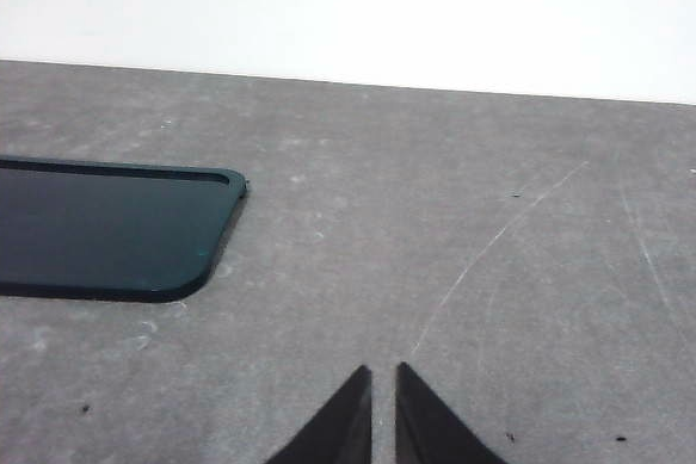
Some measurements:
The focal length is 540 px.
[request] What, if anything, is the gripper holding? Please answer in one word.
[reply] Nothing
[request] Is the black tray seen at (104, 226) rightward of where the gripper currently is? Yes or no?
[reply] No.
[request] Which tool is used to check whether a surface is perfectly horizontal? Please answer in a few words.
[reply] A spirit level
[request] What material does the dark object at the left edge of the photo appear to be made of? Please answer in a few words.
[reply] Most likely plastic
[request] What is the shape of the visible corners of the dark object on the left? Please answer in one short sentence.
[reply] The visible corners are rounded.
